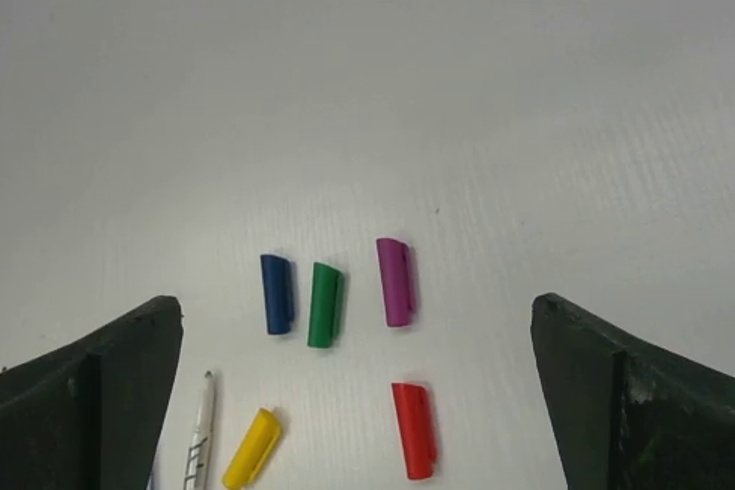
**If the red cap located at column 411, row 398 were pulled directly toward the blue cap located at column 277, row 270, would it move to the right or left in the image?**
Left

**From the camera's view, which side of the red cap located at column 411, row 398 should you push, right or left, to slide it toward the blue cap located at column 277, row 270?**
Right

